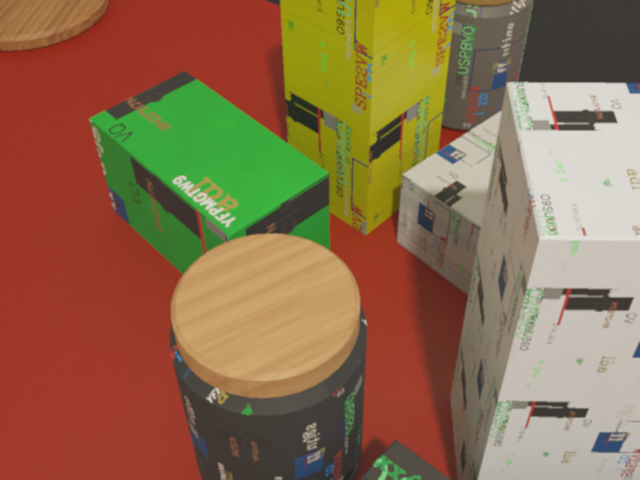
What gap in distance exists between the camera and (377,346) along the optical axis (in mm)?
455

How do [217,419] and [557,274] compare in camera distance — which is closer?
[557,274]

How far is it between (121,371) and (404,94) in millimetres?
215

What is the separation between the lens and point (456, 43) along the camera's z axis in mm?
527

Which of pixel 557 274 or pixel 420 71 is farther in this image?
pixel 420 71

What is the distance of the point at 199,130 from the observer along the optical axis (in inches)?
18.36

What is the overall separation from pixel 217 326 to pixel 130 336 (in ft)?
0.531

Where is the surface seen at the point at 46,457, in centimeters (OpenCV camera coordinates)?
(-13.5, 10.7, 41.1)

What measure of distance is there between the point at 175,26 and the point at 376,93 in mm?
297

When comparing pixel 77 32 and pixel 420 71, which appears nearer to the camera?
pixel 420 71

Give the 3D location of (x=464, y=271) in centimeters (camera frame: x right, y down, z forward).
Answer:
(8.1, 1.8, 46.8)

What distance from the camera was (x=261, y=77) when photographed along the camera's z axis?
2.059ft

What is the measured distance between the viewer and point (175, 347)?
1.084 feet

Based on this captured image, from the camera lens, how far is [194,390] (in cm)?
31.9

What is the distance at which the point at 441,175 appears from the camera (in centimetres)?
46.5

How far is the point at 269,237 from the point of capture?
13.66 inches

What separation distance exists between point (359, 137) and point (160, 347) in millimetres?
159
